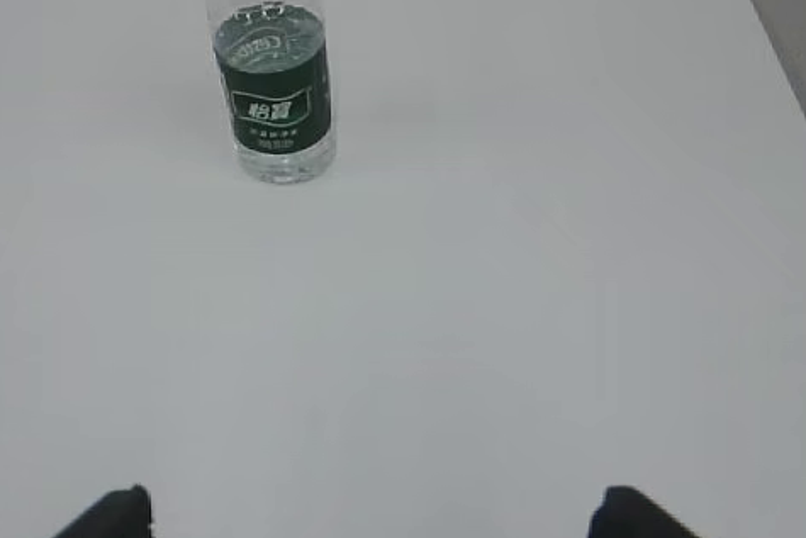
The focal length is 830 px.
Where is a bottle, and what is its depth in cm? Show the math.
Pixel: (263, 9)
Endpoints: (223, 77), (326, 66)
Apparent size = √((326 - 223)² + (77 - 66)²) = 104 px
Real size ≈ 5.4 cm
Depth = focal length · real size / apparent size = 830 · 5.4 / 104 = 43.1 cm
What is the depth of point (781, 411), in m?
0.389
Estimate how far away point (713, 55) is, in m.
0.554
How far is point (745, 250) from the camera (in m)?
0.449
